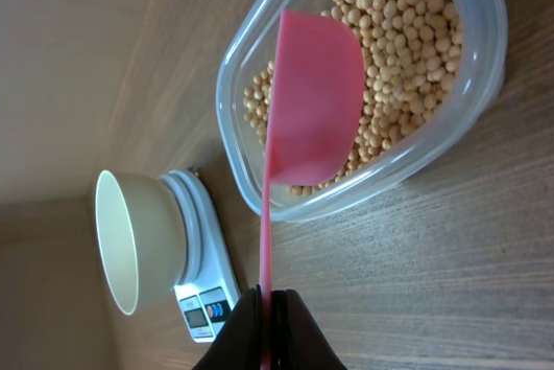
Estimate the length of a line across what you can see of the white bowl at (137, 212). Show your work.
True size ≈ 13.5 cm
Edge pixels: (132, 174), (152, 300)
Size in pixels = √((152 - 132)² + (300 - 174)²) = 128 px
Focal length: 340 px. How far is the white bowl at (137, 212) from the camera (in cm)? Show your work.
Distance from the camera = focal length · true size / size in pixels = 340 · 13.5 / 128 = 35.9 cm
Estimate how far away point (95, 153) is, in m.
0.86
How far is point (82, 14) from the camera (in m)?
0.48
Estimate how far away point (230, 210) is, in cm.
37.7
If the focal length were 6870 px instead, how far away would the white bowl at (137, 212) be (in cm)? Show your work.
Distance from the camera = focal length · true size / size in pixels = 6870 · 13.5 / 128 = 724.6 cm
